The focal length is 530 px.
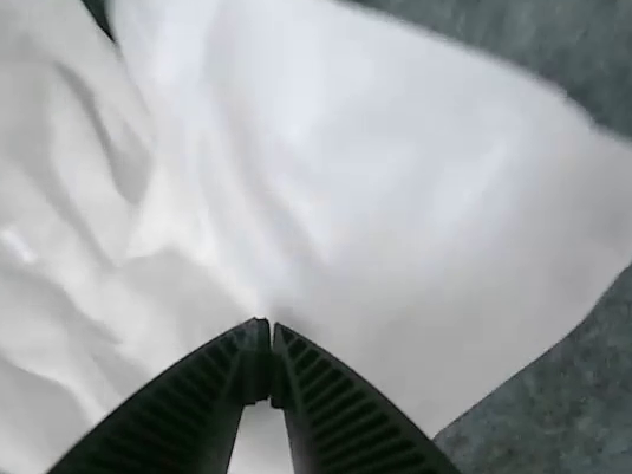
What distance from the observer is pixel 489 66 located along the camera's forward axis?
0.18 meters

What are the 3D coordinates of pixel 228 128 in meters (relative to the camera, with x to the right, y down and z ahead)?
(-0.029, -0.036, 0.176)

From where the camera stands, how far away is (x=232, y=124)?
0.578 ft

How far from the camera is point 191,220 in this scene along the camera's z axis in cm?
18.4

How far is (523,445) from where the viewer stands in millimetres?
225

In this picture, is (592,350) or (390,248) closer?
(390,248)

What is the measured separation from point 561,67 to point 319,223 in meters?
0.10

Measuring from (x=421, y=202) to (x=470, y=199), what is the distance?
0.02 meters

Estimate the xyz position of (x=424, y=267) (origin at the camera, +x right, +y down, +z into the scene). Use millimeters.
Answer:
(38, 11, 186)

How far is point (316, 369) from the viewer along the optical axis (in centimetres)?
11.5

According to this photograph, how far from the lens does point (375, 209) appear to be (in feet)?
0.61

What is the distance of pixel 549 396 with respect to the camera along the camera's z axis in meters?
0.22

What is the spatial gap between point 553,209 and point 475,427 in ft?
0.31

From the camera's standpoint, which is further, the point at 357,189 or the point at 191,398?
the point at 357,189

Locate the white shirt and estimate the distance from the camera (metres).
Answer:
(388, 201), 0.188 metres

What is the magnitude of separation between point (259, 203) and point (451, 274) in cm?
7.3

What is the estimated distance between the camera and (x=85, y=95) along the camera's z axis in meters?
0.17
